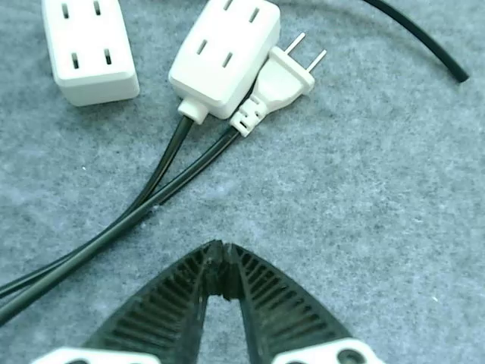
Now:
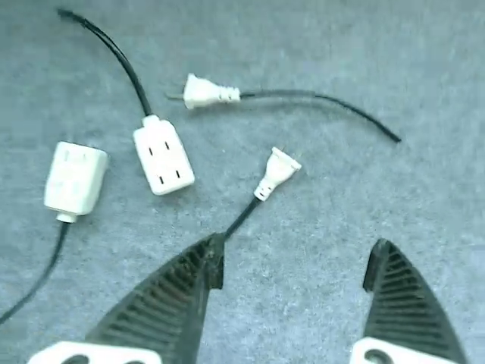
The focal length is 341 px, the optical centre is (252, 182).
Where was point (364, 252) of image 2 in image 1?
[411, 252]
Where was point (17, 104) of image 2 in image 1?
out of view
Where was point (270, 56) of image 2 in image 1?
out of view
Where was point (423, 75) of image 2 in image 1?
out of view
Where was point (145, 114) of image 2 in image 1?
out of view
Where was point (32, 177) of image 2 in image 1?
out of view
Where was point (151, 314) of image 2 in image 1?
on the gripper
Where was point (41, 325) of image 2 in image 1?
out of view
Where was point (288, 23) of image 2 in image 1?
out of view
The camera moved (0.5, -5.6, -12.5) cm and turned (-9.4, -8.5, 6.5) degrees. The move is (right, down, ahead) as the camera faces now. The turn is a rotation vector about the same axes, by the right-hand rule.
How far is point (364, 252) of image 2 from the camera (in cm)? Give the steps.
In image 1: (411, 252)
Lens distortion: small
Corrected for the turn = (411, 252) rotated by (9.4, 8.5, -6.5) degrees = (479, 176)
Shift in x = 479 − 364 = 115 px
Pixels from centre = 479 − 252 = 227 px
Depth = (focal length × move right − pixels from centre × move ahead) / shift = (341 × 0.5 − 227 × (-12.5)) / 115 = (170.5 − (-2837.5)) / 115 = 3008 / 115 = 26.2 cm
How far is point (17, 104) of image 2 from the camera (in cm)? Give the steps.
In image 1: out of view, so can't triangulate
Depth ≈ 27.9 cm
